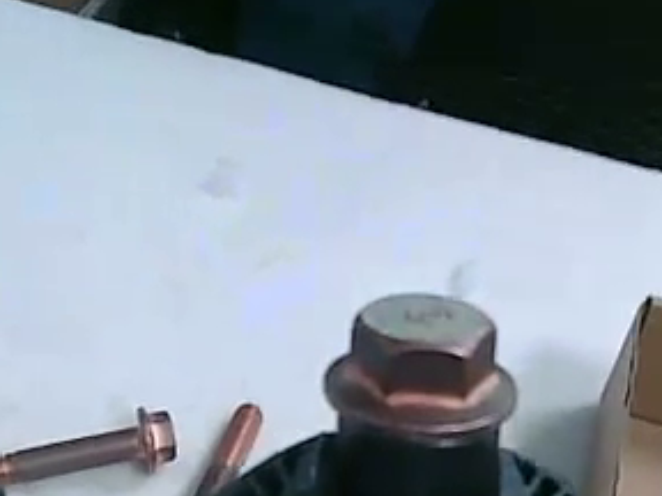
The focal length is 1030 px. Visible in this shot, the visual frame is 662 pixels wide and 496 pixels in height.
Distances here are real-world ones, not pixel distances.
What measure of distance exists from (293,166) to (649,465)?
0.201 metres

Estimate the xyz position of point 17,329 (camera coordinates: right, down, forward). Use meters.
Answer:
(-0.102, 0.027, 0.355)

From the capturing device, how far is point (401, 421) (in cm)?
11.2

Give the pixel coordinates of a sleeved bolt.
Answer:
(419, 368)

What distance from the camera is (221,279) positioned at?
0.385m

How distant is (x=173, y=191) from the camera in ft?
1.394

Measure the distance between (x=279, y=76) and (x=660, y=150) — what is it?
31.1cm

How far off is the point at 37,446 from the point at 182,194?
0.147 m

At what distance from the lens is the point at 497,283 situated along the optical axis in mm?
400

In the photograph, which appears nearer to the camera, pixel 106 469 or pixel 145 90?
pixel 106 469

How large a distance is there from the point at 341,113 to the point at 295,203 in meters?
0.078

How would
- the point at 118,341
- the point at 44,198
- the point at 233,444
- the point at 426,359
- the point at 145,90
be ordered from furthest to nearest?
the point at 145,90 → the point at 44,198 → the point at 118,341 → the point at 233,444 → the point at 426,359

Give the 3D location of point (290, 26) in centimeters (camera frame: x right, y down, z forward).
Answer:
(-1.9, -11.0, 52.6)

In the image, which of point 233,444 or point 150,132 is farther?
point 150,132

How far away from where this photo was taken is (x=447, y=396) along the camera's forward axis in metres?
0.114

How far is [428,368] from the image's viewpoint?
113 millimetres

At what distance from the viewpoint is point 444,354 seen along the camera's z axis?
0.113 metres

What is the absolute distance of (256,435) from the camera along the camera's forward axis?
32.2 centimetres
